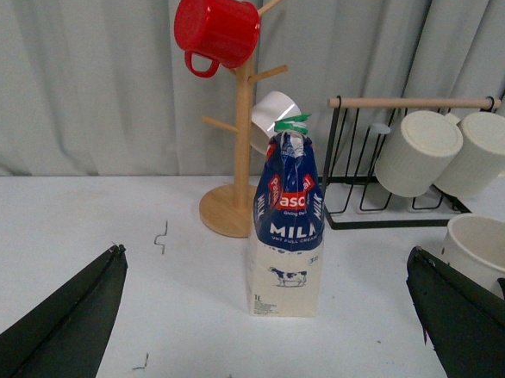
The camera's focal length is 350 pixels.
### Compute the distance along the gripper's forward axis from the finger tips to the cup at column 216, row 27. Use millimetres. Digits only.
289

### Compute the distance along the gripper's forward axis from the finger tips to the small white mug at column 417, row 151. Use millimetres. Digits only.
295

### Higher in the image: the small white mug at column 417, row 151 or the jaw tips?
the small white mug at column 417, row 151

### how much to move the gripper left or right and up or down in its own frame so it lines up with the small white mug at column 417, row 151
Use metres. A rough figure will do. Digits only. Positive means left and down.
-0.22, 0.11

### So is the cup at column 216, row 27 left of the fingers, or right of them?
left

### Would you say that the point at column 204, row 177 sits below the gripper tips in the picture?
no

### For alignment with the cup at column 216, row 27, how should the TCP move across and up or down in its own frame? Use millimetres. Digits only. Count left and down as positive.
21, -28

